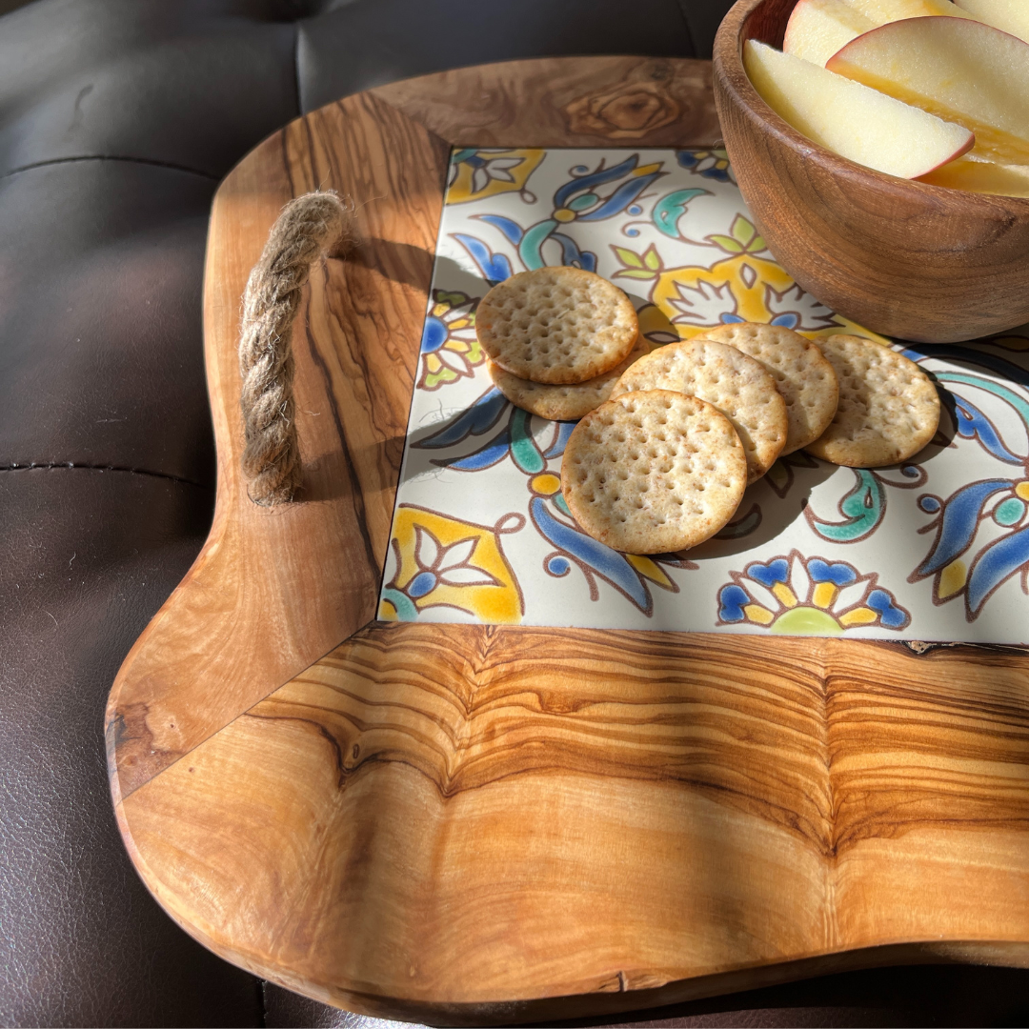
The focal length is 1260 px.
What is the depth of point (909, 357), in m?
0.430
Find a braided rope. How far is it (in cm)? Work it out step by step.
Location: (273, 341)
Edges: (255, 501), (305, 195)
Size in pixels = √((305 − 255)² + (501 − 195)²) = 310 px
Physical size ≈ 9.5 cm
Distance = focal length × physical size / size in pixels = 1260 × 9.5 / 310 = 38.6 cm
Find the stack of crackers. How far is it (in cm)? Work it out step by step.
Location: (690, 403)
Edges: (492, 374), (928, 436)
Size in pixels = √((928 − 492)² + (436 − 374)²) = 440 px
Physical size ≈ 14.0 cm
Distance = focal length × physical size / size in pixels = 1260 × 14.0 / 440 = 40.1 cm
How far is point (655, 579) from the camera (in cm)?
37.9
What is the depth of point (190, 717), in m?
0.353
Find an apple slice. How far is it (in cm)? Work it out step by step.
Location: (852, 115)
Edges: (743, 62), (953, 158)
Size in pixels = √((953 − 743)² + (158 − 62)²) = 231 px
Physical size ≈ 6.9 cm
Distance = focal length × physical size / size in pixels = 1260 × 6.9 / 231 = 37.6 cm
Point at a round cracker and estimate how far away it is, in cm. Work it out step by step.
Location: (654, 473)
Edges: (561, 480), (746, 462)
Size in pixels = √((746 − 561)² + (480 − 462)²) = 186 px
Physical size ≈ 5.7 cm
Distance = focal length × physical size / size in pixels = 1260 × 5.7 / 186 = 38.6 cm
